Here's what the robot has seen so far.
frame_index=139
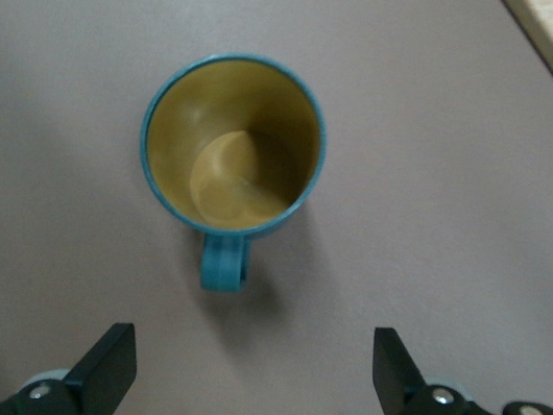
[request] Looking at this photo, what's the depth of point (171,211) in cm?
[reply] 17.2
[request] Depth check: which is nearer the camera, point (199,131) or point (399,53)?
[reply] point (199,131)
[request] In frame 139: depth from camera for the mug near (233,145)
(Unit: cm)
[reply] 27.2
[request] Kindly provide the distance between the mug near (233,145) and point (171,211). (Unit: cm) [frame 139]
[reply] 11.0
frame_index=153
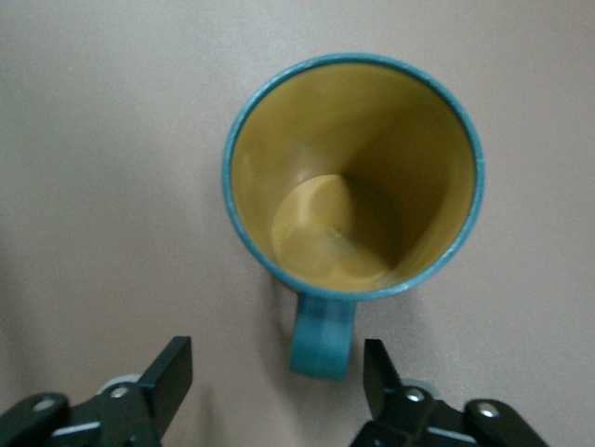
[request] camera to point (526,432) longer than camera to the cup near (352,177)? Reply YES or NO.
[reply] NO
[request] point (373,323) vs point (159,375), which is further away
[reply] point (373,323)
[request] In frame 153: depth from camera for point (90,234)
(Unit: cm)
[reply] 20.9
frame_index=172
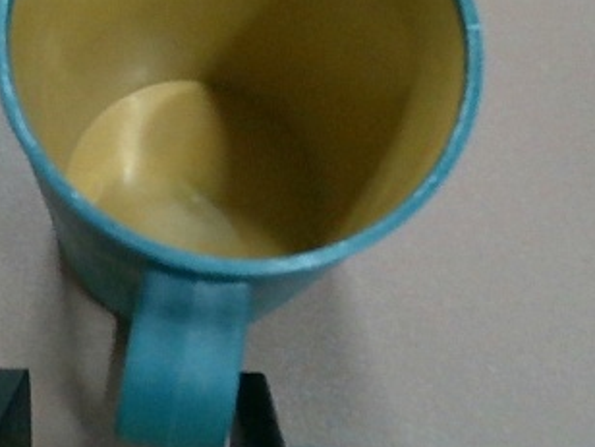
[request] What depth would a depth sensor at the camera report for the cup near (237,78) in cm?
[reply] 21.4
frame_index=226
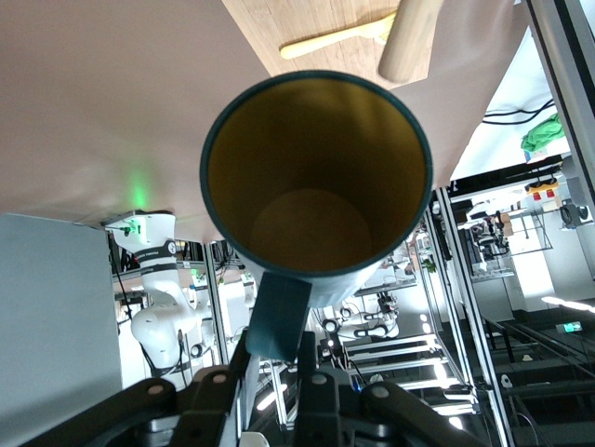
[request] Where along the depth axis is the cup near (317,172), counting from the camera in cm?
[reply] 18.1
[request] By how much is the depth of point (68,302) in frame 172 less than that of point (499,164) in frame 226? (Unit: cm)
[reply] 123.6
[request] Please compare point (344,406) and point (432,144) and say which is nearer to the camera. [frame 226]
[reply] point (344,406)
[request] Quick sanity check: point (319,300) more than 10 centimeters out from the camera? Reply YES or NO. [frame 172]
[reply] YES
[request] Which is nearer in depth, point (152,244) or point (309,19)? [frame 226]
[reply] point (309,19)
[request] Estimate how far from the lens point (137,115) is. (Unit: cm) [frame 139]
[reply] 27.5
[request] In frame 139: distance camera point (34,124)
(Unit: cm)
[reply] 27.2
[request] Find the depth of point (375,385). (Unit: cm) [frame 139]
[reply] 14.8
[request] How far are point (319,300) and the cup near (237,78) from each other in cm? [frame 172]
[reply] 6.7
